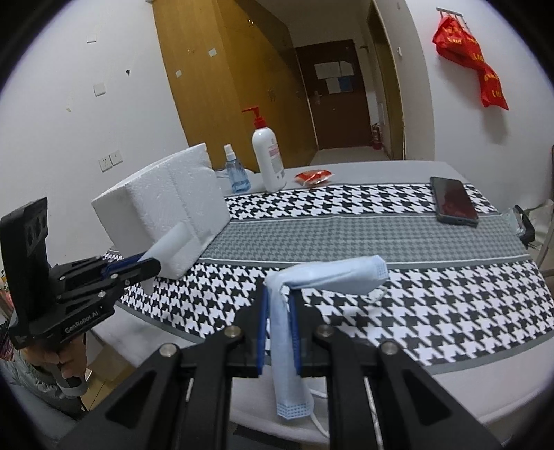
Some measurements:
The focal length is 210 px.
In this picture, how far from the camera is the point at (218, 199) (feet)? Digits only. 1.2
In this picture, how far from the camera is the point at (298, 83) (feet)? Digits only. 9.1
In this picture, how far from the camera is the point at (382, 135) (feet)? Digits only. 9.4
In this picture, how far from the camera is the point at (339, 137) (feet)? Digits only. 11.4
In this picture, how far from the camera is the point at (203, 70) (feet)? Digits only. 3.8
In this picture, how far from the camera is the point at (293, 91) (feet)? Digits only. 8.1
